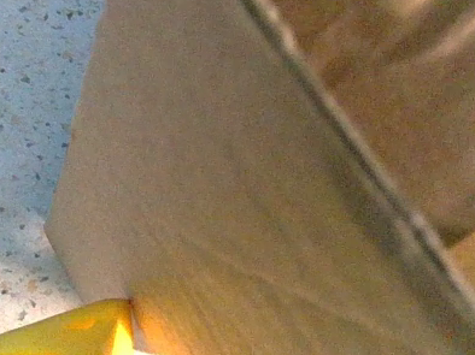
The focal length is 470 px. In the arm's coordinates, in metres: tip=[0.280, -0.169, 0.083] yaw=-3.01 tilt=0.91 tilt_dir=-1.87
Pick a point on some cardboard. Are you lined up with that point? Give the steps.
Cardboard: pixel (233, 200)
Spot straight below the gripper: (102, 320)
Offset right in the picture ≈ -0.018 m (measured in the arm's xy plane; from this camera angle, the point appears right of the landing spot)
Offset up in the picture ≈ 0.014 m
Picture right, in the arm's axes = (cos(yaw), sin(yaw)) = (cos(-3.01), sin(-3.01)) = (-0.991, -0.131)
Picture up, in the arm's axes = (-sin(yaw), cos(yaw)) = (0.131, -0.991)
Move = offset right × picture right + offset up × picture up = -0.018 × (-0.991, -0.131) + 0.014 × (0.131, -0.991) = (0.020, -0.012) m
Target = tip + move = (0.280, -0.169) + (0.020, -0.012) = (0.300, -0.181) m
Length of the move = √(0.020² + (-0.012)²) = 0.023 m
Lined up (within 0.02 m)? 0.023 ≥ 0.02, so no
